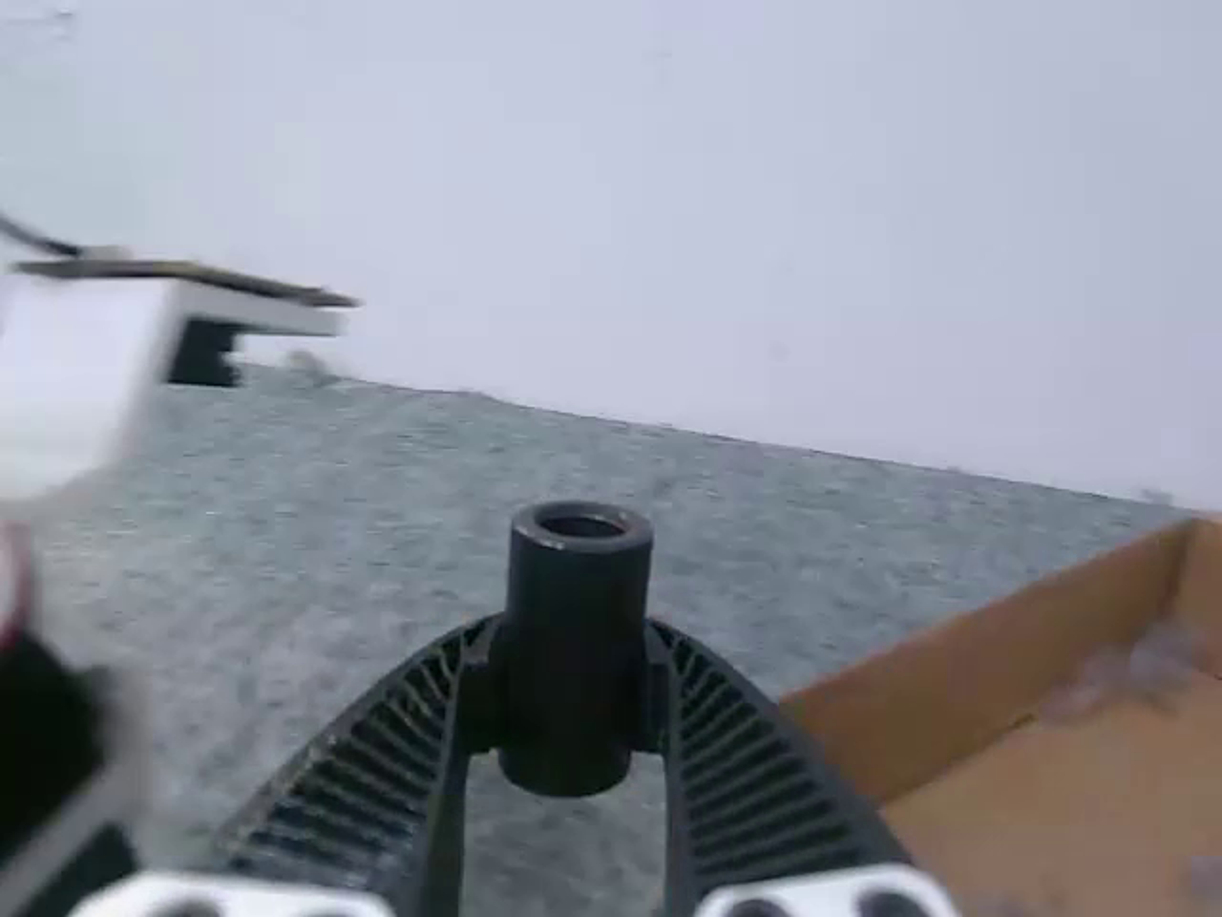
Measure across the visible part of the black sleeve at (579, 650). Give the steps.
True size ≈ 2.2 cm
Opposite edges: (496, 635), (646, 662)
Size in the image = √((646 - 496)² + (662 - 635)²) = 152 px
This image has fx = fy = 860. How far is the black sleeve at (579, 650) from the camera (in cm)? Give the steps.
Distance = focal length · true size / size in the image = 860 · 2.2 / 152 = 12.4 cm
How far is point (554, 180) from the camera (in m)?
0.517
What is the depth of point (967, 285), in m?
0.454
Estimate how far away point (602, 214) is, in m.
0.514
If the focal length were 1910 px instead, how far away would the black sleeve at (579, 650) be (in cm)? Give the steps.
Distance = focal length · true size / size in the image = 1910 · 2.2 / 152 = 27.6 cm
